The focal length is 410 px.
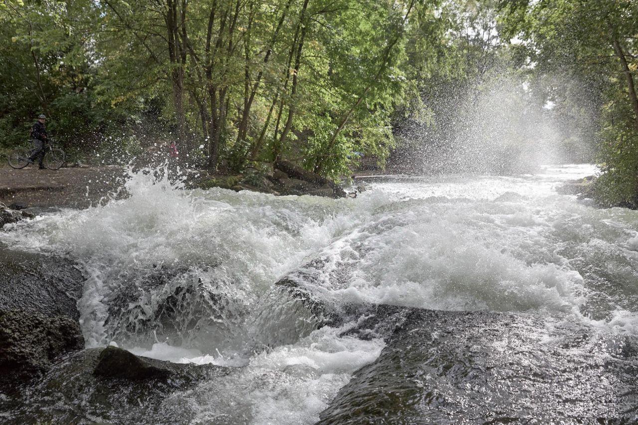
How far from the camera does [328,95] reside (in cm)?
1231

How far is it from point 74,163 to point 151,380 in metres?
14.0

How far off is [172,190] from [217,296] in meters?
3.57

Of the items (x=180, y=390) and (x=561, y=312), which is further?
(x=561, y=312)

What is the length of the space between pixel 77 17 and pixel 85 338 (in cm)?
971

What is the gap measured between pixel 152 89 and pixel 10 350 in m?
11.1

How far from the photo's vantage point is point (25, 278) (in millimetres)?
4223

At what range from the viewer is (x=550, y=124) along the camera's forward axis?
32375mm

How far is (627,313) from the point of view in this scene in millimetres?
3512

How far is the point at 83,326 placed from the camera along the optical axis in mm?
4191

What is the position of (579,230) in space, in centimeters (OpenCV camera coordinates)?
(343, 24, 538)

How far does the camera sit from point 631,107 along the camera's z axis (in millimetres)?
11836

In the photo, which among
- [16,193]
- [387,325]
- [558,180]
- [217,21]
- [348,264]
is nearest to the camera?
[387,325]

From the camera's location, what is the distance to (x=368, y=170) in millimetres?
24625

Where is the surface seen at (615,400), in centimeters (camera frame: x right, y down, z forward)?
(172, 109, 237)

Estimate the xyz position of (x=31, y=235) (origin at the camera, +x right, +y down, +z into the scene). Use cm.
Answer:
(-389, 32, 554)

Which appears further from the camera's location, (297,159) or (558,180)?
(558,180)

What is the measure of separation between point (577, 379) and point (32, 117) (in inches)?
897

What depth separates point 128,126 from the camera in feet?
61.0

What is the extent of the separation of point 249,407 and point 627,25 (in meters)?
11.5

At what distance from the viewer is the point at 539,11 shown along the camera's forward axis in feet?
34.6

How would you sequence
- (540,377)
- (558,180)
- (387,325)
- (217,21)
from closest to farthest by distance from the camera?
1. (540,377)
2. (387,325)
3. (217,21)
4. (558,180)
